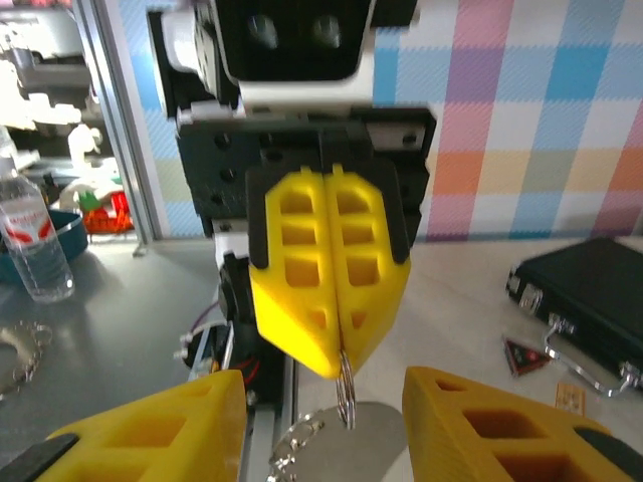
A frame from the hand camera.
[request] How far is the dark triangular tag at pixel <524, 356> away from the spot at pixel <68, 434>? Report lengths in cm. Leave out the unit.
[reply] 54.1
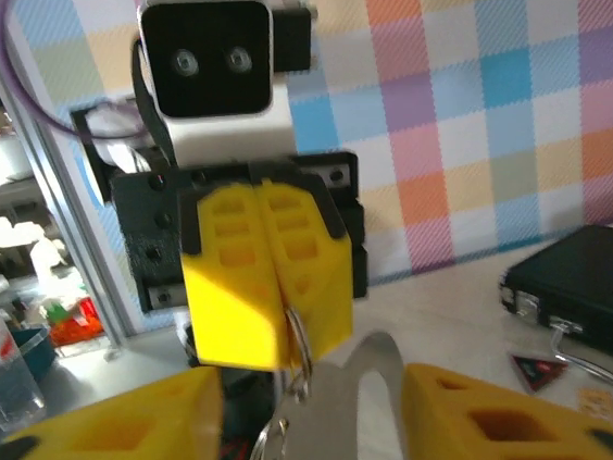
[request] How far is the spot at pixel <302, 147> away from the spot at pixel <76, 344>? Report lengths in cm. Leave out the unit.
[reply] 57.9
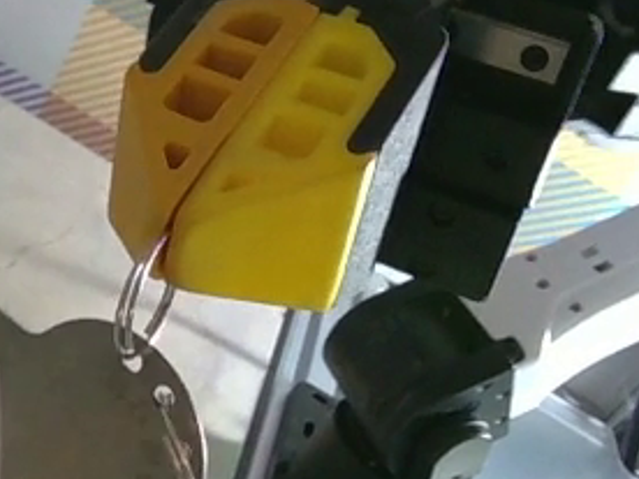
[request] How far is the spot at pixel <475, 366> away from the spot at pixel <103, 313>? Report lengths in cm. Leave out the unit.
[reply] 23.6
